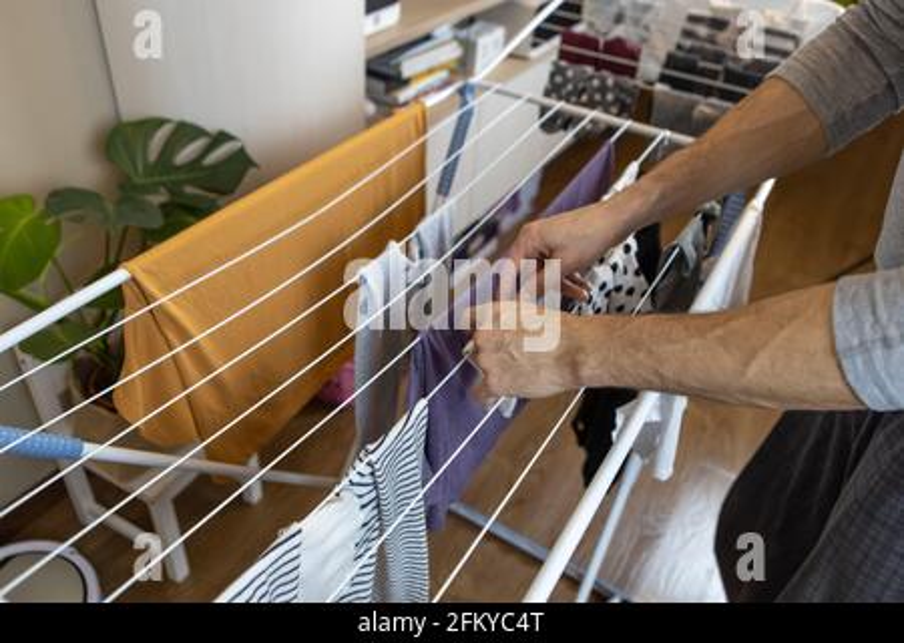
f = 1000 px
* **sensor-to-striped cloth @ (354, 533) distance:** 0.981 metres
